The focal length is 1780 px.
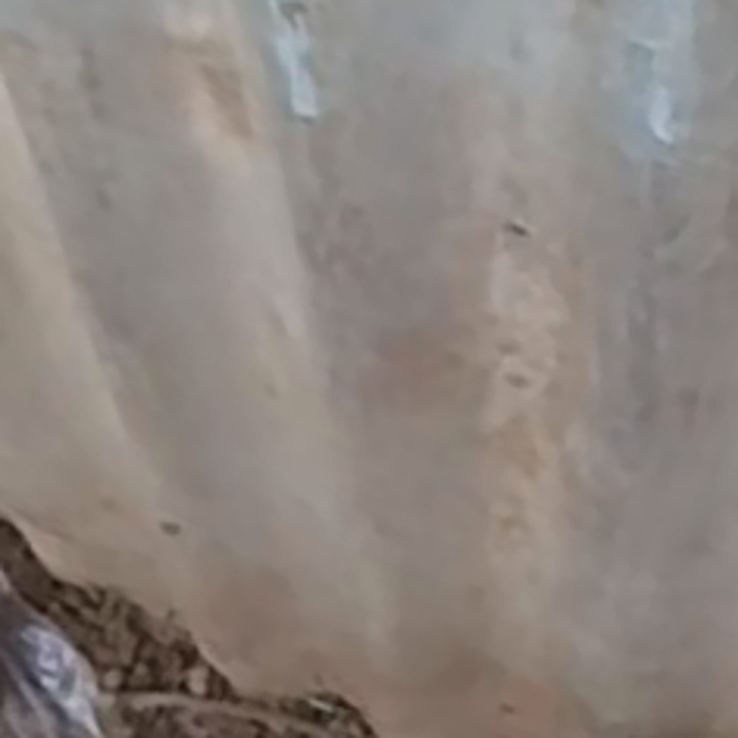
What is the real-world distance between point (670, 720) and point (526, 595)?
0.245ft

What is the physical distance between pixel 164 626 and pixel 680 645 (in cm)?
24.1

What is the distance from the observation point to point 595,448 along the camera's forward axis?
46.1 cm

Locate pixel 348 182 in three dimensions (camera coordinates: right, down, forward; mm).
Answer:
(-5, -42, 405)

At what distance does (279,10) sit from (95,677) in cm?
38.6

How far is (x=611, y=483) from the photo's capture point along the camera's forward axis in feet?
1.55

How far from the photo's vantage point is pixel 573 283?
42.4cm

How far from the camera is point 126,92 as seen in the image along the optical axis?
427 mm

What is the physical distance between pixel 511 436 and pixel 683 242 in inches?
4.85

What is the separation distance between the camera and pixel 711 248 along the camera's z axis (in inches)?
15.18

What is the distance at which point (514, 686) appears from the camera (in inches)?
24.73

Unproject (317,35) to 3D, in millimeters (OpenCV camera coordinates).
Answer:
(-11, -69, 370)

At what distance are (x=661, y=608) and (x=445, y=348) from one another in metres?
0.12

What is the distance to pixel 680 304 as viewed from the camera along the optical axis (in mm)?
404

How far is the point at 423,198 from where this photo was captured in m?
0.41

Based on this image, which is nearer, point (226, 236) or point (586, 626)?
point (226, 236)

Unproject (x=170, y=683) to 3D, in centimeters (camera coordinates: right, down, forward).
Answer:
(-7.7, 12.2, 69.5)

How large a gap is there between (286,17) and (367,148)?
41 millimetres

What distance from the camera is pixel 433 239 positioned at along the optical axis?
16.80 inches

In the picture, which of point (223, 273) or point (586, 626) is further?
point (586, 626)

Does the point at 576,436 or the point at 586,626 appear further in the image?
the point at 586,626
